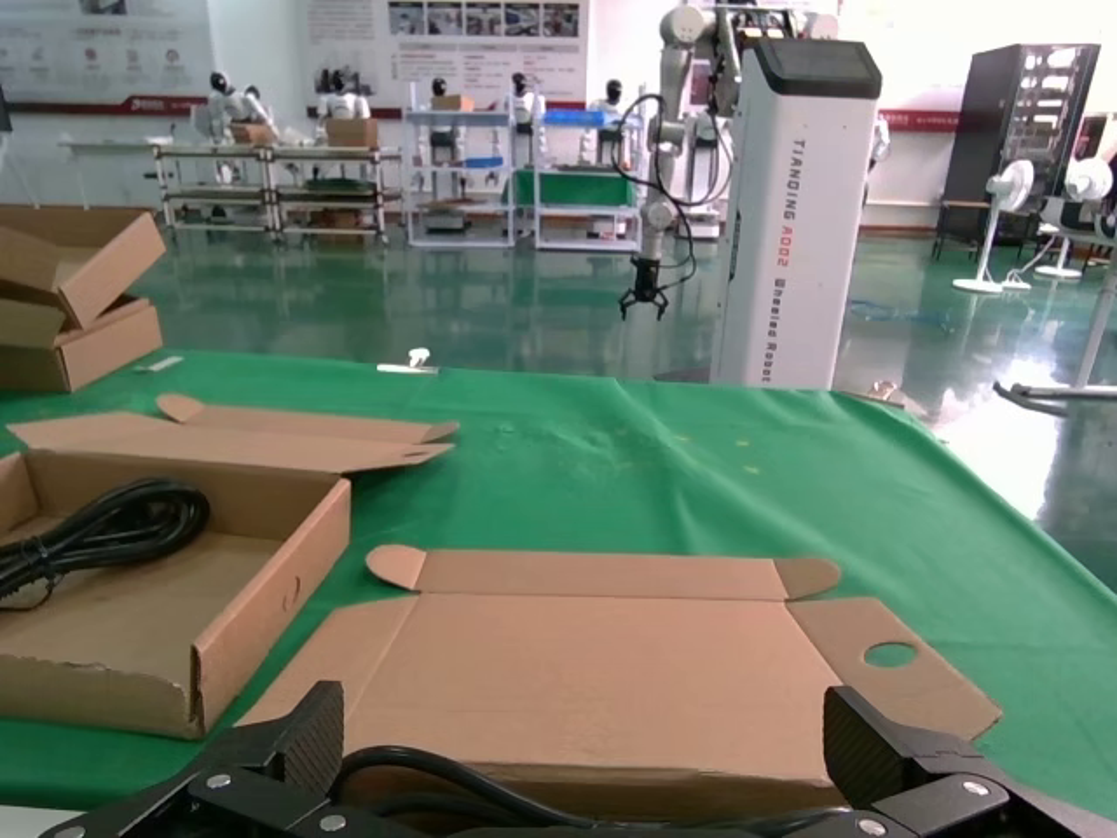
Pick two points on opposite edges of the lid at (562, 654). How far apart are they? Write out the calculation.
True size ≈ 34.4 cm
Edge pixels: (311, 636), (972, 685)
Size in pixels = √((972 - 311)² + (685 - 636)²) = 663 px
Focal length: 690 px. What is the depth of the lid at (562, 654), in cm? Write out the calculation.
Distance from the camera = focal length · true size / size in pixels = 690 · 34.4 / 663 = 35.8 cm
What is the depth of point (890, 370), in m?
2.92
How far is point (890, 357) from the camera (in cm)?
309.7
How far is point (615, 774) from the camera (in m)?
0.25
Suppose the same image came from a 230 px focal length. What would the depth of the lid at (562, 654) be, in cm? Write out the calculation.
Distance from the camera = focal length · true size / size in pixels = 230 · 34.4 / 663 = 11.9 cm
